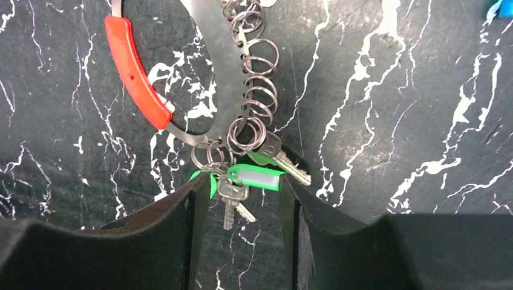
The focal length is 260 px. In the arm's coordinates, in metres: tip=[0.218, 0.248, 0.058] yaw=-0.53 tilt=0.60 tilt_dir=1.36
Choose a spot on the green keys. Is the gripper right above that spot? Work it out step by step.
Green keys: pixel (254, 176)
Where the gripper would land: (257, 156)
Gap right in the image ≈ 0.000 m
Gap up in the image ≈ -0.013 m
Image right, in the arm's axes = (cos(yaw), sin(yaw)) = (cos(-0.53), sin(-0.53)) = (0.863, -0.506)
Image up, in the arm's axes = (-sin(yaw), cos(yaw)) = (0.506, 0.863)
Move = gap right × image right + gap up × image up = 0.000 × (0.863, -0.506) + (-0.013) × (0.506, 0.863) = (-0.007, -0.011) m
New position = tip + move = (0.218, 0.248) + (-0.007, -0.011) = (0.211, 0.237) m
Length of the move = √((-0.007)² + (-0.011)²) = 0.013 m
Lined up (within 0.02 m)? 0.013 < 0.02, so yes
